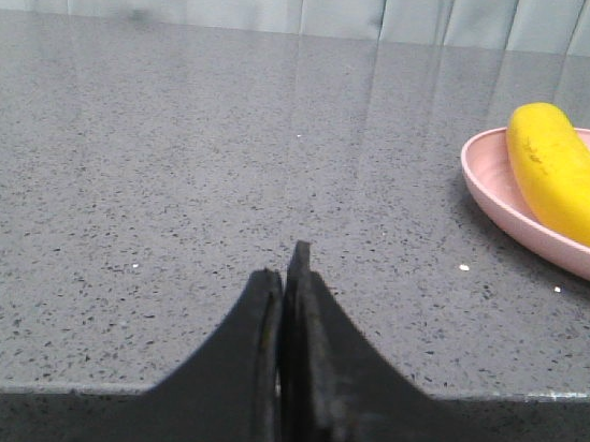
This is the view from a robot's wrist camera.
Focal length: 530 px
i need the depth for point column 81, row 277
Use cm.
Around 23.7 cm
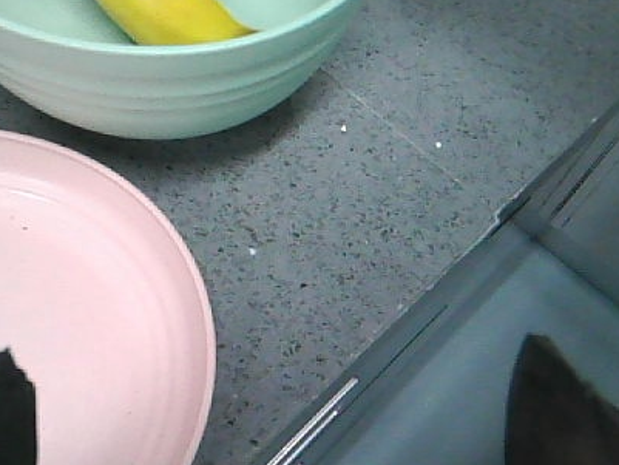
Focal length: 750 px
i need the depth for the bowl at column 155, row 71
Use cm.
Around 25.5 cm
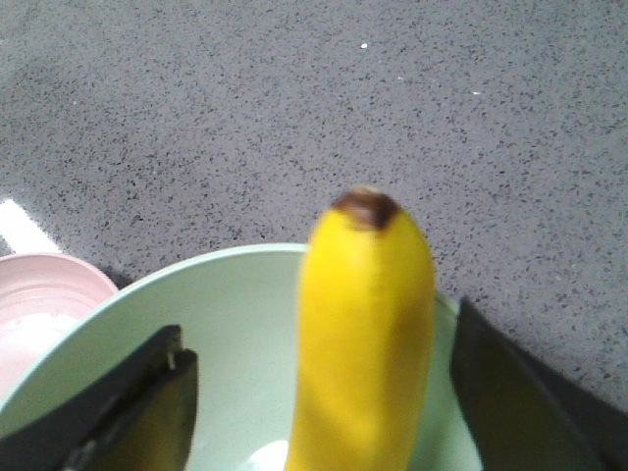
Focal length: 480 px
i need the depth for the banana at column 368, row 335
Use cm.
Around 11.1 cm
